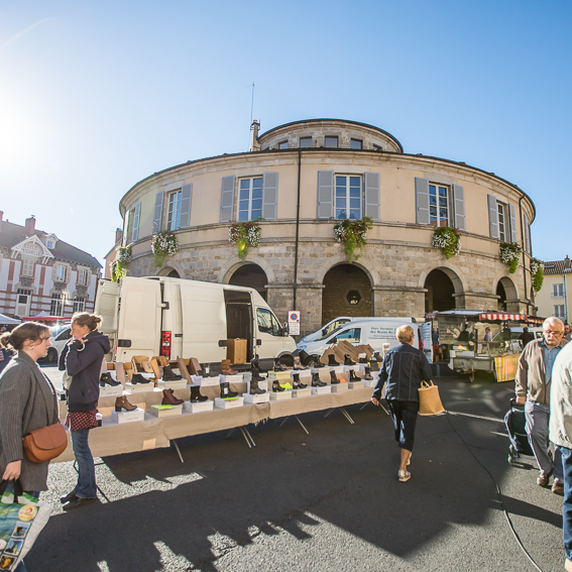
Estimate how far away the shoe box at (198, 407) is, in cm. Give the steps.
Edge pixels: (183, 407), (213, 405)
Actual size: about 35.6 cm
Apparent size = sqrt((213 - 183)^2 + (407 - 405)^2) = 30 px
Focal length: about 380 px
Distance = focal length * actual size / apparent size = 380 * 35.6 / 30 = 450.9 cm
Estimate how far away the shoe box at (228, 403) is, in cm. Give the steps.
Edge pixels: (214, 403), (243, 402)
Actual size: about 37.1 cm
Apparent size = sqrt((243 - 214)^2 + (403 - 402)^2) = 29 px
Distance = focal length * actual size / apparent size = 380 * 37.1 / 29 = 486.1 cm
